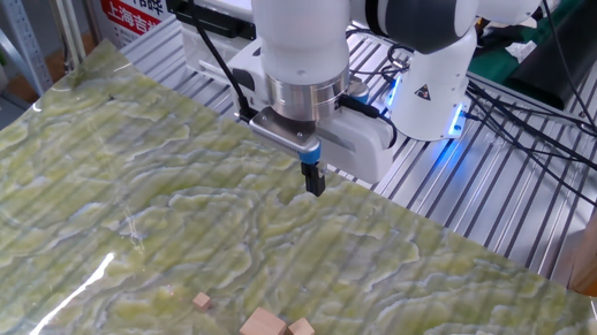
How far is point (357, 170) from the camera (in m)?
0.567
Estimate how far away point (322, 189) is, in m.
0.676
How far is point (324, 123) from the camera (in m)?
0.542
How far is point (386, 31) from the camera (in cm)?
49.3
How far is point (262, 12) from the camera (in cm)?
43.9
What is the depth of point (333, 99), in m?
0.514
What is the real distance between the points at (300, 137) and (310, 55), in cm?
13.6
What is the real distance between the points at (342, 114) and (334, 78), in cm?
5.1
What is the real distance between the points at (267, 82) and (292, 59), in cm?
5.0
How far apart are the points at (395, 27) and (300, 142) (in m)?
0.178
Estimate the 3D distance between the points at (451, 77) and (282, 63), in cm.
60.5
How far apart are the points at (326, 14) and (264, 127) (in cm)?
20.7
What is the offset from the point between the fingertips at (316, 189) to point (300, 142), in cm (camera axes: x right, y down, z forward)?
-1.4, -5.1, -9.3
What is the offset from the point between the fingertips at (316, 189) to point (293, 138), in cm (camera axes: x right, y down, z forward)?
-2.2, -5.5, -9.0
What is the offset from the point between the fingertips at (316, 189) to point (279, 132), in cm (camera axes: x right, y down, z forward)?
-3.9, -6.3, -8.2
